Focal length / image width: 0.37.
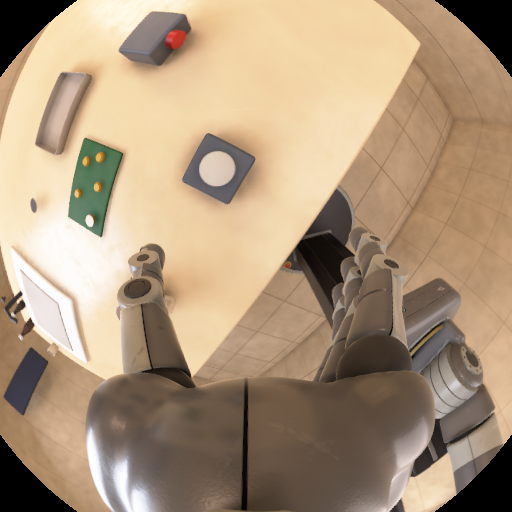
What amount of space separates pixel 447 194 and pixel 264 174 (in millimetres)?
1701

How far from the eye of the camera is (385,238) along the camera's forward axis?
4.474 feet

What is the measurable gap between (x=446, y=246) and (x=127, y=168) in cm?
172.0

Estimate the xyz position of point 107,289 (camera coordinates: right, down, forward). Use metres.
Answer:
(-0.412, 0.093, 0.403)

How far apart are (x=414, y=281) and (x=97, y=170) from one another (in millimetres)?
1729

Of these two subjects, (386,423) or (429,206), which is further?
(429,206)

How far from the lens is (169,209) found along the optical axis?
328 mm

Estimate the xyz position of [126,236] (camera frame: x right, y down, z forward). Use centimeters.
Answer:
(-28.3, -4.3, 34.3)

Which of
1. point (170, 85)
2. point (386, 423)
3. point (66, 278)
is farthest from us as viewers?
point (66, 278)

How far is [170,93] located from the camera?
0.734 ft

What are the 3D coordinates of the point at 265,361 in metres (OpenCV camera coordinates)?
(0.114, 1.269, 2.018)

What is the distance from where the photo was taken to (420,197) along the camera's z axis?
1.180 m

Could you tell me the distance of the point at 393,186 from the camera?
1152 mm

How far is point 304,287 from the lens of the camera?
1519 mm

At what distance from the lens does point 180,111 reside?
0.245 metres

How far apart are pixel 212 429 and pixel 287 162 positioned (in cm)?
35.2

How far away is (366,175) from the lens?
111.3 centimetres

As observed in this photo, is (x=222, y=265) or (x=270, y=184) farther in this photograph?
(x=222, y=265)

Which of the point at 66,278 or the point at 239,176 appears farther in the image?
the point at 66,278

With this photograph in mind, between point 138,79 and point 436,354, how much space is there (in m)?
0.778

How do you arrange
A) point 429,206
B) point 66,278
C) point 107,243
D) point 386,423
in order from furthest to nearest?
point 429,206 → point 66,278 → point 107,243 → point 386,423

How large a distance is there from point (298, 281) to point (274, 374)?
1.329 metres

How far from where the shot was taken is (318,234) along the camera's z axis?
39.64 inches
